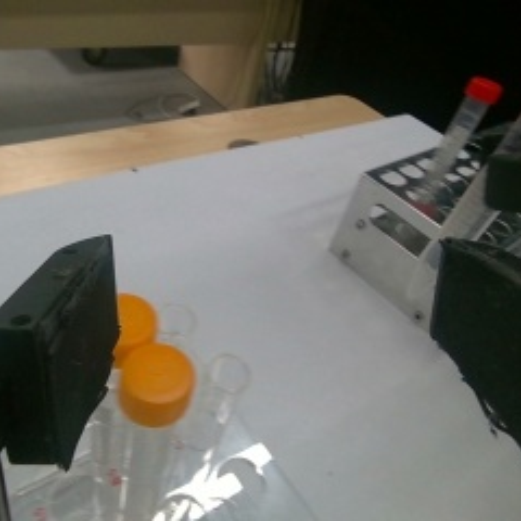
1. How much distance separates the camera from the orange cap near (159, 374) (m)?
around 0.127 m
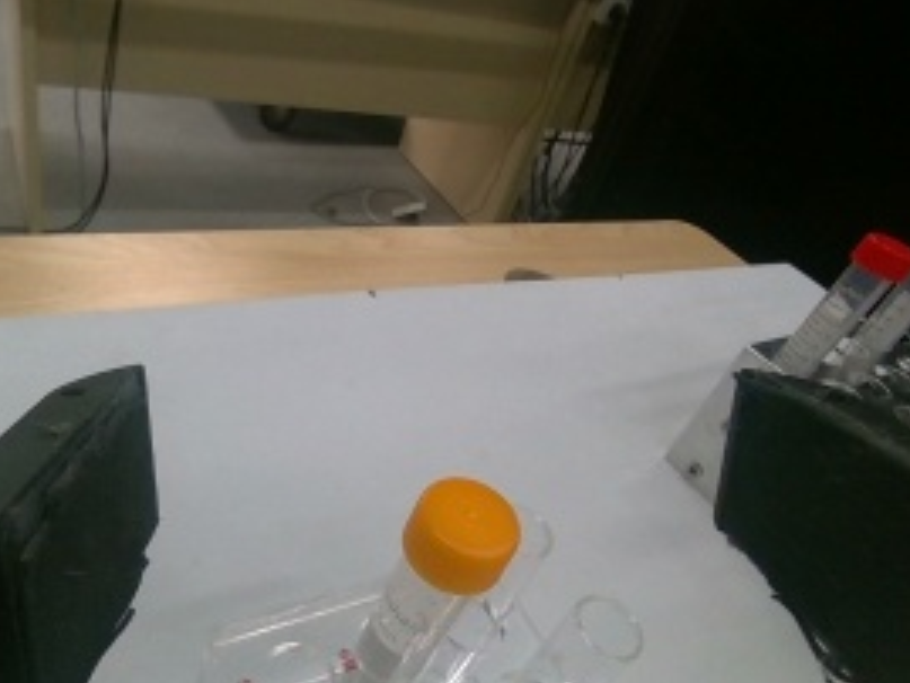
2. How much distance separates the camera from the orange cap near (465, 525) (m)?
around 0.137 m
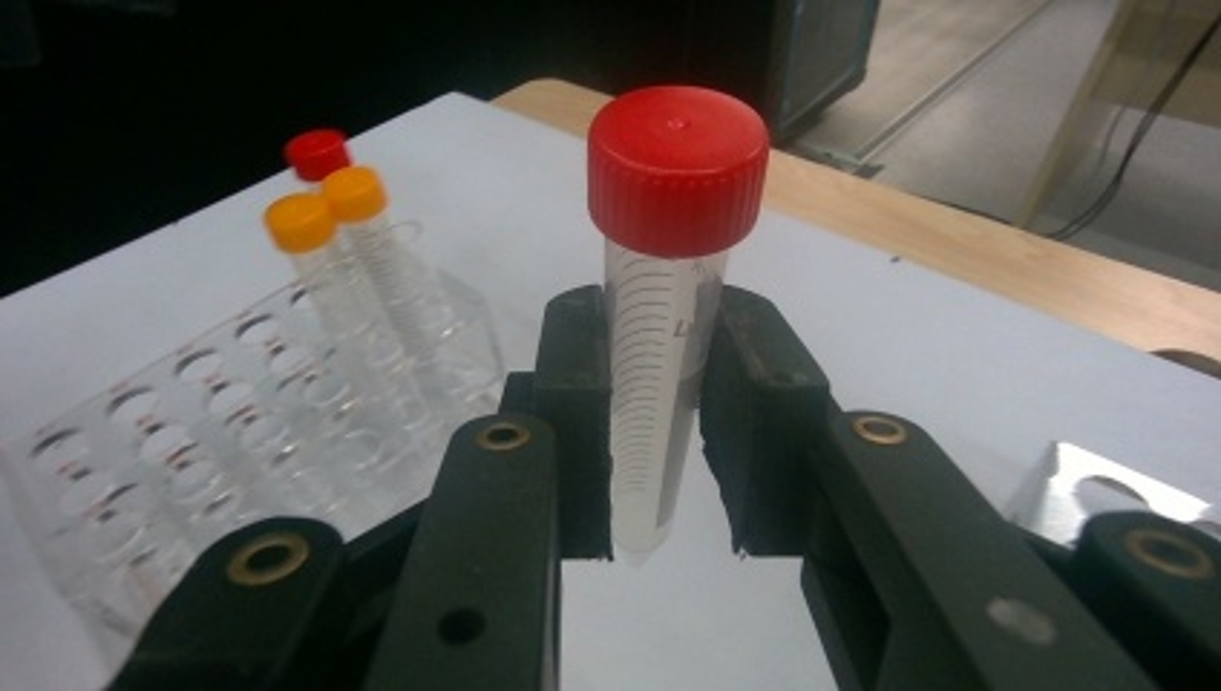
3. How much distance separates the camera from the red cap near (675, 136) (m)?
around 0.065 m
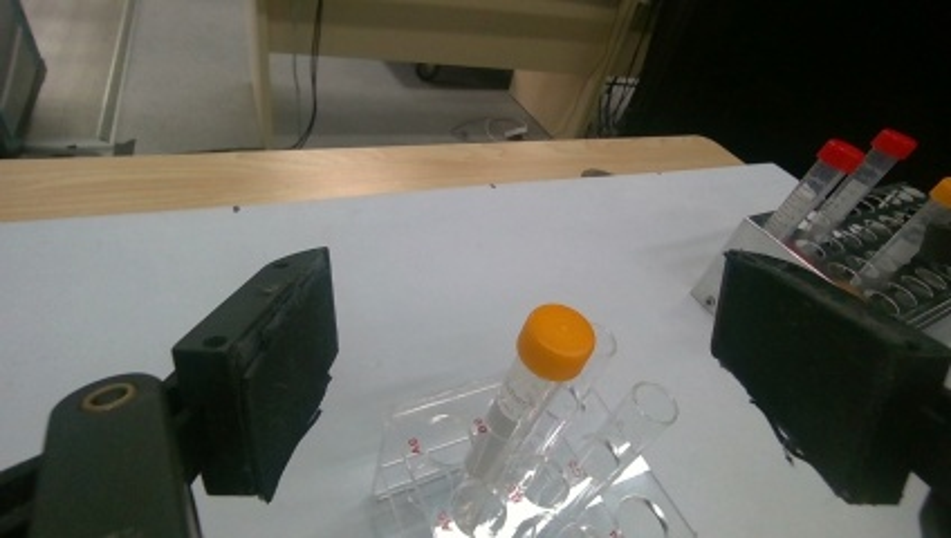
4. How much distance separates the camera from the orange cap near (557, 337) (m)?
around 0.136 m
